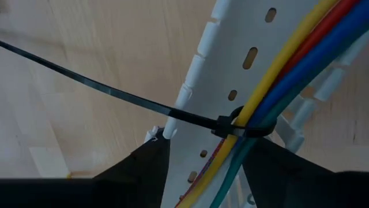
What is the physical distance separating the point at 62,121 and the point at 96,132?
0.037 m

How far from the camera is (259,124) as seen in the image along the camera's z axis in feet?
0.269

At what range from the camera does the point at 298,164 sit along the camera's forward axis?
6.3 cm

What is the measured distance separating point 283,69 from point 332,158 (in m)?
0.093

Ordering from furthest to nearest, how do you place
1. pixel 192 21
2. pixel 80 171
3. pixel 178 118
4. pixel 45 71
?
pixel 80 171 → pixel 45 71 → pixel 192 21 → pixel 178 118

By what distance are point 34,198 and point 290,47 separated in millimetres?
90

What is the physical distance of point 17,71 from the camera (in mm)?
165

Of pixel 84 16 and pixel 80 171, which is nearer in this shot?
pixel 84 16

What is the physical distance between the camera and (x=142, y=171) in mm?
60

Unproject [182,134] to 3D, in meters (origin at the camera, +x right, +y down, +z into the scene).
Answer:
(-0.002, 0.016, 0.099)

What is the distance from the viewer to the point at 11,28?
15.2 cm

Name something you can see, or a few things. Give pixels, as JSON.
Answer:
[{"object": "rail", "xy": [230, 69]}, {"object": "black zip tie", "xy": [224, 126]}, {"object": "wires", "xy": [289, 63]}]

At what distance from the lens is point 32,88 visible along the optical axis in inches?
6.60

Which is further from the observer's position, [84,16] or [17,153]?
[17,153]

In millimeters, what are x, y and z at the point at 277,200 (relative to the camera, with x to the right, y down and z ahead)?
(33, 34, 67)

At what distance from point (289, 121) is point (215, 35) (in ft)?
0.184

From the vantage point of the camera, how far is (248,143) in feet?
0.283

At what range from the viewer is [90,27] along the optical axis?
0.135 metres
